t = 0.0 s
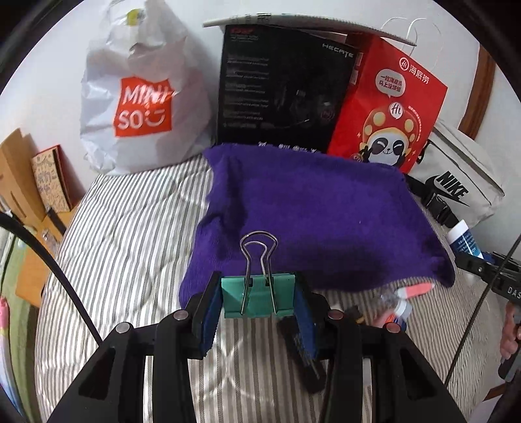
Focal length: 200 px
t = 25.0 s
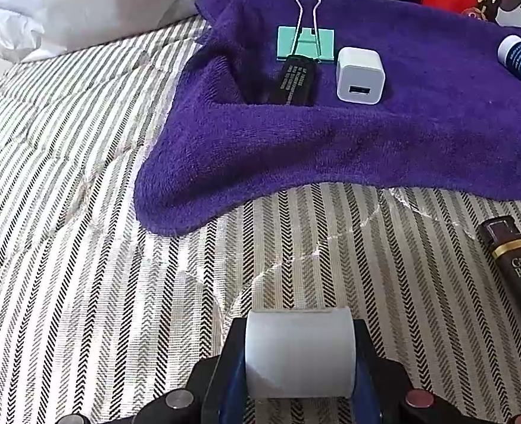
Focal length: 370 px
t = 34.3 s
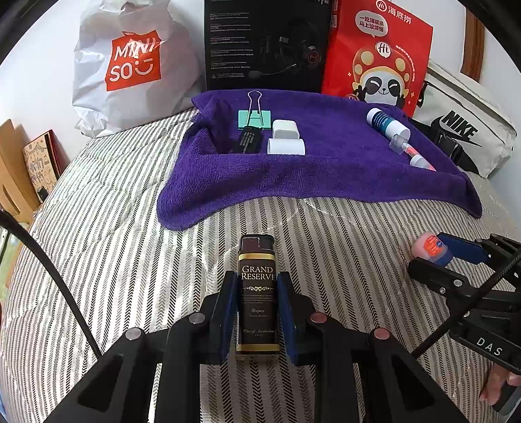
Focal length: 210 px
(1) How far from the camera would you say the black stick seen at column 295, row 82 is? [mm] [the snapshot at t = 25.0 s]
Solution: 208
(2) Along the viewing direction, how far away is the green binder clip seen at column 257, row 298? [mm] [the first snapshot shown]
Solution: 106
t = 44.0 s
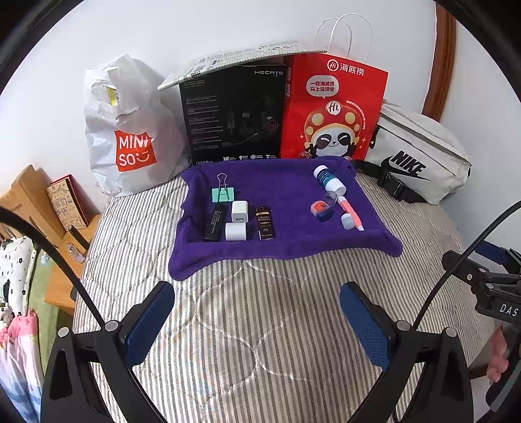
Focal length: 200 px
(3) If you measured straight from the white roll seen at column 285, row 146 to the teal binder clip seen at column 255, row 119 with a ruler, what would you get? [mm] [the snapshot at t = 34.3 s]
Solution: 99
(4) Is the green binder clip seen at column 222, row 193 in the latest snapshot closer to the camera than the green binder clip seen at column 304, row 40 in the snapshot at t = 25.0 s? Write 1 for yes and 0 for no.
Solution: 0
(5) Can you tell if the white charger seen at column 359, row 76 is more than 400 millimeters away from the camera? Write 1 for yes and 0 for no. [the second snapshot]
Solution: 0
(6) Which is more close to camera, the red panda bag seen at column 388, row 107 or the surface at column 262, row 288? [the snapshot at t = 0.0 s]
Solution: surface at column 262, row 288
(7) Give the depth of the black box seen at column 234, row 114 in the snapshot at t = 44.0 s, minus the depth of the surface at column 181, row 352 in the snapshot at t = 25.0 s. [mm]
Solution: 240
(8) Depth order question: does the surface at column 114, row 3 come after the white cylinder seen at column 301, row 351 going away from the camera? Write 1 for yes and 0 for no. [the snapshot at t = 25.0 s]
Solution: 1
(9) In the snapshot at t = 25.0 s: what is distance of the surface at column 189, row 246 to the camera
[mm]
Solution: 152
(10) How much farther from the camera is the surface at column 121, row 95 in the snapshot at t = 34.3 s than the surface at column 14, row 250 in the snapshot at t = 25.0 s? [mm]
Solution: 71
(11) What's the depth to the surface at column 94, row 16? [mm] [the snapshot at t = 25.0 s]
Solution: 267
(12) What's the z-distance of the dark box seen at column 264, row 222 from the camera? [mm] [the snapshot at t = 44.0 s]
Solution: 334
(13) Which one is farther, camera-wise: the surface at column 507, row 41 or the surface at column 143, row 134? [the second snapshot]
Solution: surface at column 507, row 41
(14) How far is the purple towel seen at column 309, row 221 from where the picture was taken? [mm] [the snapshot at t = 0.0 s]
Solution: 252
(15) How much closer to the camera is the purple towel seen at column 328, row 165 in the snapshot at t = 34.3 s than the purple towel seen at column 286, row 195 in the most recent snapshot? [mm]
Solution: 232
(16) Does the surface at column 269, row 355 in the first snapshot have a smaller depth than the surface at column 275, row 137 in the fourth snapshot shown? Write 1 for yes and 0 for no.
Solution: 1
